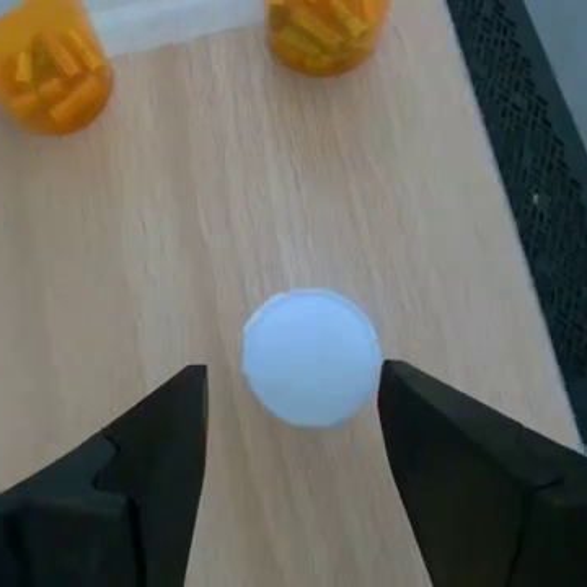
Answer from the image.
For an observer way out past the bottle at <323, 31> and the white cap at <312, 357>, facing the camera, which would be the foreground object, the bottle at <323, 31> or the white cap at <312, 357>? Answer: the bottle
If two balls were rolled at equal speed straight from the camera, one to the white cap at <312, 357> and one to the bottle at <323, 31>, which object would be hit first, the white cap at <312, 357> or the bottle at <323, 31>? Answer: the white cap
